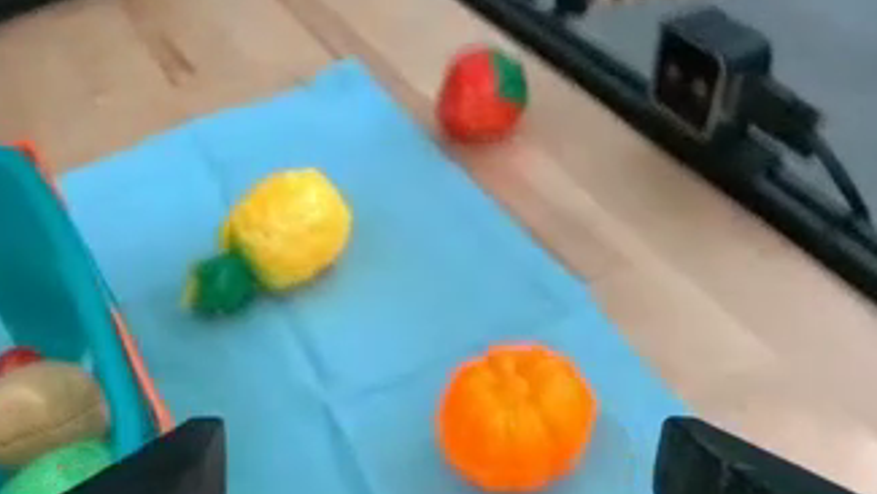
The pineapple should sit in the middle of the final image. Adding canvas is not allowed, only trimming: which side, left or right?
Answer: Right
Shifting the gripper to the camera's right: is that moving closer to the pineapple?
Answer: No
